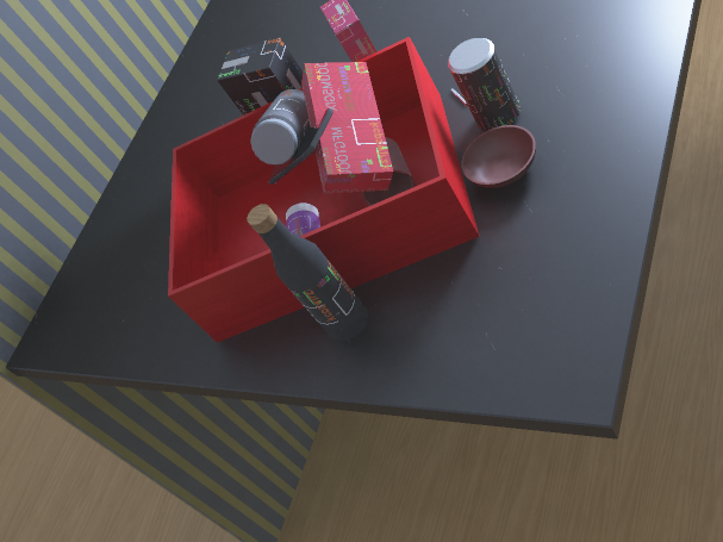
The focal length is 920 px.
Operator: depth from camera for the surface at column 490, row 510
Robot: Roughly 1.92 m from the viewpoint.
Operator: depth from camera for the can located at column 484, row 83
Robot: Roughly 1.23 m from the viewpoint.
Operator: depth from camera for the bowl located at column 499, row 156
Robot: Roughly 1.26 m from the viewpoint.
Operator: depth from camera for the box located at column 348, row 128
Robot: Roughly 1.22 m from the viewpoint.
Operator: depth from camera for the surface at column 249, row 87
Robot: Roughly 1.38 m from the viewpoint.
